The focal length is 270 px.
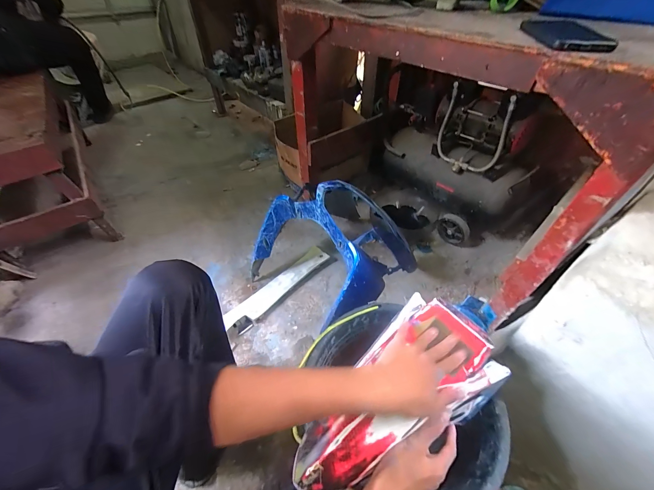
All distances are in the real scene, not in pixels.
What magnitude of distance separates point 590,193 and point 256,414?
57.6 centimetres

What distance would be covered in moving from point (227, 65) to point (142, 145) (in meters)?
0.657

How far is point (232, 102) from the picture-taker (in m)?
1.862

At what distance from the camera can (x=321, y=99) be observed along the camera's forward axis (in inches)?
47.89

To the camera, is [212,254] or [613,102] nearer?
[613,102]

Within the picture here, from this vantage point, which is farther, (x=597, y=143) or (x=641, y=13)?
(x=641, y=13)

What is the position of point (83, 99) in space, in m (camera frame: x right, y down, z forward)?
(-1.541, -0.923, 1.737)

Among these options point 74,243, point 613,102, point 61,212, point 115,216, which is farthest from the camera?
point 115,216

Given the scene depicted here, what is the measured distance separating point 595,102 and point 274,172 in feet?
3.982

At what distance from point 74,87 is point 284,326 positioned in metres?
2.032

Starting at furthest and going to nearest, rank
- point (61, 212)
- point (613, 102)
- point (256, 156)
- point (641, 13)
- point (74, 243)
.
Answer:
point (256, 156) → point (74, 243) → point (61, 212) → point (641, 13) → point (613, 102)

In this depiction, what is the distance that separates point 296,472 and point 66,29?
210.2 cm

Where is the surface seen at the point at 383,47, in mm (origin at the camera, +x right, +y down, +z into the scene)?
(115, -404, 560)

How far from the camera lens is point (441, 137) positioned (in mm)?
893

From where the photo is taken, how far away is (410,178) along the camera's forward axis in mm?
1034

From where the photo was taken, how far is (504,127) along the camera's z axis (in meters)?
0.739

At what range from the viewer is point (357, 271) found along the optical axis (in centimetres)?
64.2

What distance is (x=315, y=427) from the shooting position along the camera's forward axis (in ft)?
1.333

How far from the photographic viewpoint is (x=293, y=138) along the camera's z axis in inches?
42.81

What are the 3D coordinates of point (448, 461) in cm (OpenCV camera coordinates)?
(16.8, 30.0, 38.0)

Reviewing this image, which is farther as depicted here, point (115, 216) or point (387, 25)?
point (115, 216)

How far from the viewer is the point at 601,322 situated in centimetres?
36.3

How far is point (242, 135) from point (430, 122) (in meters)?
1.043
